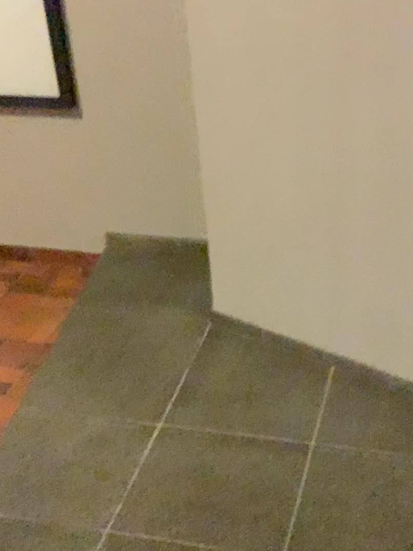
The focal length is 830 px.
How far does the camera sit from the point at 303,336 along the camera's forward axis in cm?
336

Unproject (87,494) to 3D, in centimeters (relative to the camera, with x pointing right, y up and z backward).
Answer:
(-40, -74, -276)

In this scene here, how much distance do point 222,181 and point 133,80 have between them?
36.8 inches

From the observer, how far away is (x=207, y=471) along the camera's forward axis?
9.25 ft

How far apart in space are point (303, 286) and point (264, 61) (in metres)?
0.86

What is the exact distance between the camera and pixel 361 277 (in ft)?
10.0

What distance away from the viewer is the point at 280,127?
2996 mm

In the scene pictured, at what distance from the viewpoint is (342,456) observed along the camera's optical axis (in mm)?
2836

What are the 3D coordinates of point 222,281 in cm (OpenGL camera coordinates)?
(7, -3, -353)

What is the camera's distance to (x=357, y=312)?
10.3 feet

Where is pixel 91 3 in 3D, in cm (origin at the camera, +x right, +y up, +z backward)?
(-51, 120, -382)

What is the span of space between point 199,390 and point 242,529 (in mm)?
757

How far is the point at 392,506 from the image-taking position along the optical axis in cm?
261

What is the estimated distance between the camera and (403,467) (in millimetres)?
2762

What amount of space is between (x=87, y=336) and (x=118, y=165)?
0.99 metres

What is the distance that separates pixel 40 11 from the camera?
3.87 m
